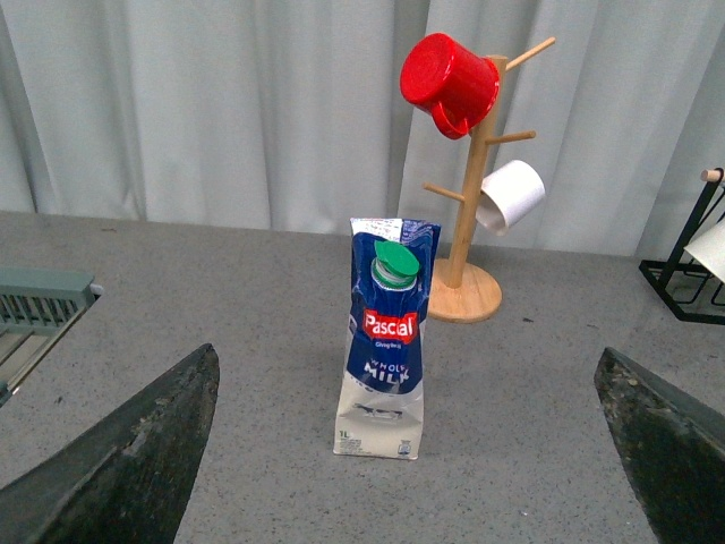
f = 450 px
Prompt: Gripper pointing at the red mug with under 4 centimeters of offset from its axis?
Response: No.

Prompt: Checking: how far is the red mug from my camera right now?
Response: Around 39.8 centimeters.

